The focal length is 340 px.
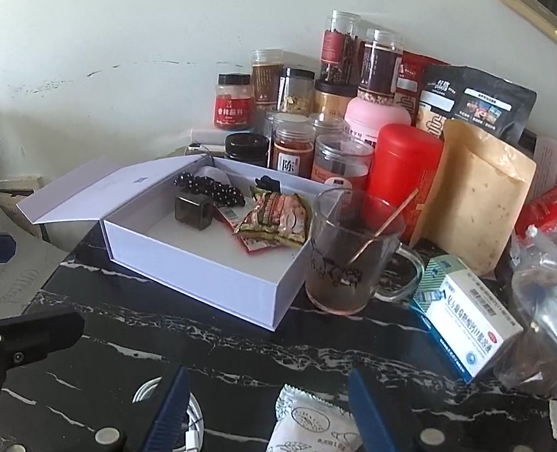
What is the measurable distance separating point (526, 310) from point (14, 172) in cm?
120.5

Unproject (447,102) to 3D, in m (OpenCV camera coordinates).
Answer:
(0.258, -0.200, 0.445)

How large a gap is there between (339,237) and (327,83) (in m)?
0.374

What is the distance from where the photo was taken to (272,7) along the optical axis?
1.753 ft

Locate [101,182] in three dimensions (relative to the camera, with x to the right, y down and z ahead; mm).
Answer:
(-311, -88, 535)

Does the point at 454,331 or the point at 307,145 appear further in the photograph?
the point at 307,145

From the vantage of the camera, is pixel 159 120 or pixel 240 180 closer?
pixel 240 180

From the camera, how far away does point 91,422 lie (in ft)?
0.680

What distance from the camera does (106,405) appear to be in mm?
223

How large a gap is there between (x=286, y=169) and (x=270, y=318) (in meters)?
0.258

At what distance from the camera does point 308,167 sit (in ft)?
1.647

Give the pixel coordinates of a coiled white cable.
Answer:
(193, 427)

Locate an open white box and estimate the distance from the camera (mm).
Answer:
(205,264), 306 mm

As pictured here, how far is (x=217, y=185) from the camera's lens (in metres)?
0.457

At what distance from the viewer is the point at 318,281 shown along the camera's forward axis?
1.058ft

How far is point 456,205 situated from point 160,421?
44.4 centimetres

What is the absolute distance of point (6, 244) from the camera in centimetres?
15.3

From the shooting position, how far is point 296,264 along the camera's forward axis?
327 millimetres

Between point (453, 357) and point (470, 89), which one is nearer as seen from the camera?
point (453, 357)
